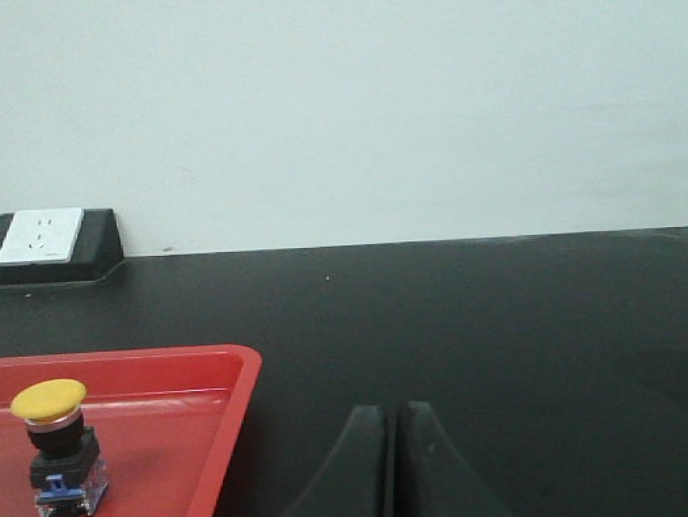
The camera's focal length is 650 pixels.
What is the position of the yellow-capped push-button switch expressed in the camera frame? Axes: x right, y down, z forward. Answer in cm. Answer: -19.5, 6.3, 36.9
Give the 3D coordinates of the socket relative to the camera origin, in cm, with the axis convention x right, y down, z forward. Answer: -43.4, -6.4, 80.7
